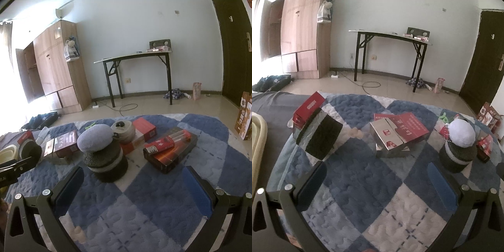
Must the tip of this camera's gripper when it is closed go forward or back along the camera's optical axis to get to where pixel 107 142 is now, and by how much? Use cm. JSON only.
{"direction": "forward", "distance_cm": 6.6}

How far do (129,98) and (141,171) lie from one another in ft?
6.742

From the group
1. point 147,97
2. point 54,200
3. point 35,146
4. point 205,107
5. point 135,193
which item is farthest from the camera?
point 147,97

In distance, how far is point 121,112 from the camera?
5.821 feet

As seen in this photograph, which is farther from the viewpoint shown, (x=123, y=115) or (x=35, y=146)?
(x=123, y=115)

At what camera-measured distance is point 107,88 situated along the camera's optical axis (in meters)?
2.262

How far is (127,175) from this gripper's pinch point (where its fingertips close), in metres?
0.086

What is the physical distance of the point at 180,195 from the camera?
142 millimetres

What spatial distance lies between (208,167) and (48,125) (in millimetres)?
2229

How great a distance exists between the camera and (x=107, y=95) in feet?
7.713

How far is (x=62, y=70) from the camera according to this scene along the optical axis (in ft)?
5.544

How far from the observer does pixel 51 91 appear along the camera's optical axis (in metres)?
1.918

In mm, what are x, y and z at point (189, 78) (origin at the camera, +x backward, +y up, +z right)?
(-1901, 903, 1178)

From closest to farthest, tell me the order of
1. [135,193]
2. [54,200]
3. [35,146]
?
[54,200] → [135,193] → [35,146]

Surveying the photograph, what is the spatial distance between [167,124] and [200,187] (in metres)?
0.238

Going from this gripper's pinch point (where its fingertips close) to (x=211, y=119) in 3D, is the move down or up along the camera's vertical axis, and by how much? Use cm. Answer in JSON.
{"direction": "up", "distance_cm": 6.2}

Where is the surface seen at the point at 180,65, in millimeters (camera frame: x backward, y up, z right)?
(-1814, 1102, 975)

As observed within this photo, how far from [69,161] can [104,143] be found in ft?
0.434

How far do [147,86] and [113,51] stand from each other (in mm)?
930

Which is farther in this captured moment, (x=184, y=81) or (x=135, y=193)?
(x=184, y=81)

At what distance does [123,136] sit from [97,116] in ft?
5.312

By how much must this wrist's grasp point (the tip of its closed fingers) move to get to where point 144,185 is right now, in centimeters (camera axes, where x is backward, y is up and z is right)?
(-4.8, -5.4, 2.3)

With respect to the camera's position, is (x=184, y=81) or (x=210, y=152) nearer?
(x=210, y=152)

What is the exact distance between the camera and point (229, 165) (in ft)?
0.478

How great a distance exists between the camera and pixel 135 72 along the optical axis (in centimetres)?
202.7

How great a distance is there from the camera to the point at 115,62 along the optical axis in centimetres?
184.3

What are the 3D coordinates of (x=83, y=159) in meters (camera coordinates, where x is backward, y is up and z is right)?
(-0.193, -0.057, -0.074)
